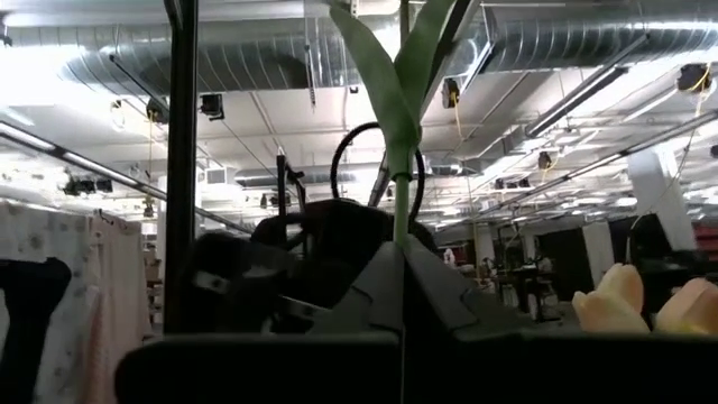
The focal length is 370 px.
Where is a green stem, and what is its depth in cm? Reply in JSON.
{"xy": [402, 178], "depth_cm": 11.2}
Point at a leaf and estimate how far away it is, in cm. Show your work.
Position in the image: (415, 57)
Endpoints: (398, 52), (432, 60)
Span in pixels = sqrt((432 - 398)^2 + (60 - 52)^2) = 35 px
Real span ≈ 1.2 cm
Depth = focal length * real span / span in pixels = 370 * 1.2 / 35 = 12.7 cm
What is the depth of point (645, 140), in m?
4.449
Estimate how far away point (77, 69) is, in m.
2.580
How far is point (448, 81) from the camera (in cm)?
327.4
